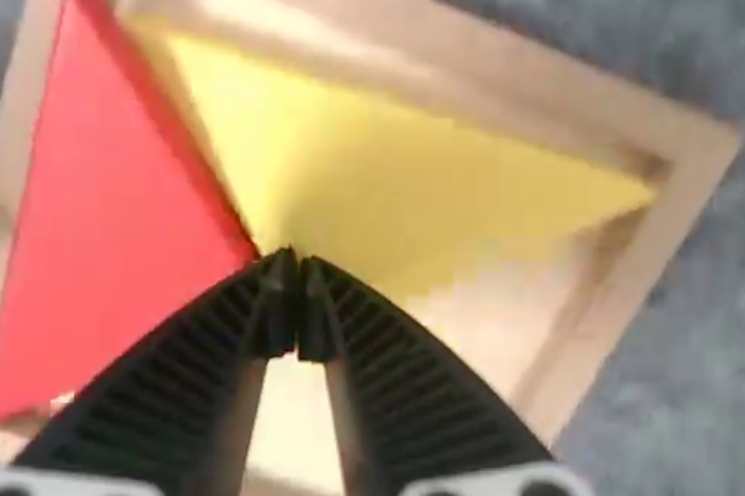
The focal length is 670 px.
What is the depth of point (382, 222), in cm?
12.5
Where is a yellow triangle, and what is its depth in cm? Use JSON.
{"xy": [379, 187], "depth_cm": 12.3}
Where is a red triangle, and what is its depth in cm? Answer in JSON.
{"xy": [129, 228], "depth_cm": 12.4}
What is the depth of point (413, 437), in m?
0.08
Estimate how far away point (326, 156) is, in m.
0.12
